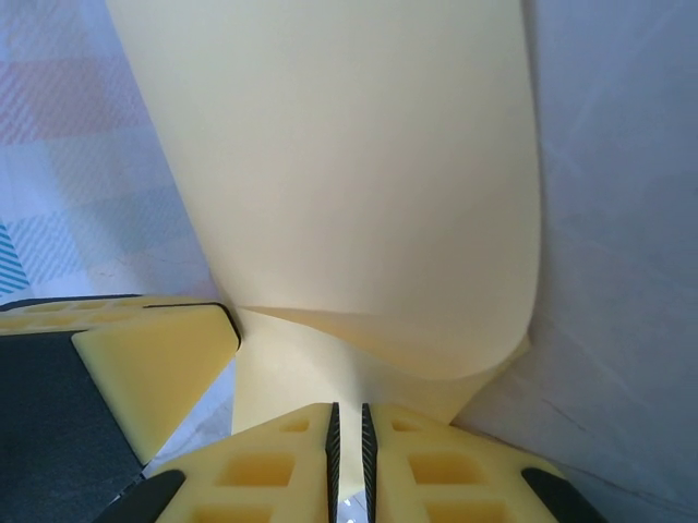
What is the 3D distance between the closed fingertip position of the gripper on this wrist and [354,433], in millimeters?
13

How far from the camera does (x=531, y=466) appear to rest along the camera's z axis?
0.205 ft

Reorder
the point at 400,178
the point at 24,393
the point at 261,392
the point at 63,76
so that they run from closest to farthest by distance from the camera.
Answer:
the point at 400,178 → the point at 24,393 → the point at 261,392 → the point at 63,76

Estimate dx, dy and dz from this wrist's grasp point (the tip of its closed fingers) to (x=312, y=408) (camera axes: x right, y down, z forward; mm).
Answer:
(-8, -6, -7)

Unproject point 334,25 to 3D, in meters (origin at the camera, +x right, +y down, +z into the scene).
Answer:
(-0.001, -0.037, 0.066)

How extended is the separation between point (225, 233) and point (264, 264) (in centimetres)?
1.7

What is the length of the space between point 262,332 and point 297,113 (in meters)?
0.064

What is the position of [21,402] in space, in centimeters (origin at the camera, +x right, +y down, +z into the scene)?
(-7.1, 3.1, 9.4)

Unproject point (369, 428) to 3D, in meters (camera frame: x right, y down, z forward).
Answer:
(0.005, 0.030, 0.079)

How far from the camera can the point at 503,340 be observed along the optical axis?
0.065 meters

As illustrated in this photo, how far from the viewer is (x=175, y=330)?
11.1 centimetres

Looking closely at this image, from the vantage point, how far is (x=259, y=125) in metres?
0.089

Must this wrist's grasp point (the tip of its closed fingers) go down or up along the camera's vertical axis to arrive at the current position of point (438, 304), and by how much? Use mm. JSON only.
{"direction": "up", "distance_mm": 28}

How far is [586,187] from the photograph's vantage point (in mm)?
50

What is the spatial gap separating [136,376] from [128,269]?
0.354ft

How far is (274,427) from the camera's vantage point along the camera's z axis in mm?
77

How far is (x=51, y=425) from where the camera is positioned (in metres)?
0.096

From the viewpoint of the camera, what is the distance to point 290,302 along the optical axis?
104 mm

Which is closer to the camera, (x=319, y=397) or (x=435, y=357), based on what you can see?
(x=435, y=357)

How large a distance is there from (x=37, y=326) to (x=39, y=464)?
3.2cm

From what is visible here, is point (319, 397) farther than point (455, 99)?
Yes

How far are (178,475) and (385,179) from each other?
0.055 metres

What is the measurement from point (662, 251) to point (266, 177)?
0.072m

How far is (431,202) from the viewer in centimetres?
6.5

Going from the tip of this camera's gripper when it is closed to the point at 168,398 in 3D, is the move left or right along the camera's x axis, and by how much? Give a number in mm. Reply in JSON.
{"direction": "left", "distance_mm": 46}

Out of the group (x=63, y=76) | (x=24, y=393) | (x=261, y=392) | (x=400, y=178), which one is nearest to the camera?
(x=400, y=178)
